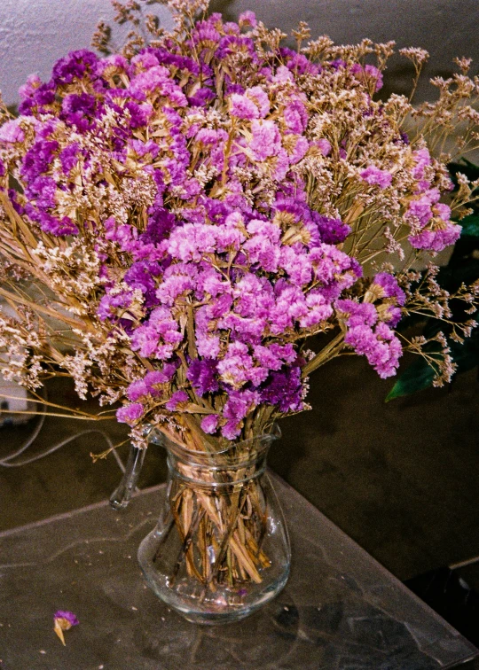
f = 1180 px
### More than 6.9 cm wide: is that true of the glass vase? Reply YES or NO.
YES

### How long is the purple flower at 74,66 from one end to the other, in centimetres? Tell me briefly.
I'd say 4.0 cm.

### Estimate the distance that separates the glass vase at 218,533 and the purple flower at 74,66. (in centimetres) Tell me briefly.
It's about 39.6 cm.

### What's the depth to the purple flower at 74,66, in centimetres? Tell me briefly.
It's about 93.0 cm away.

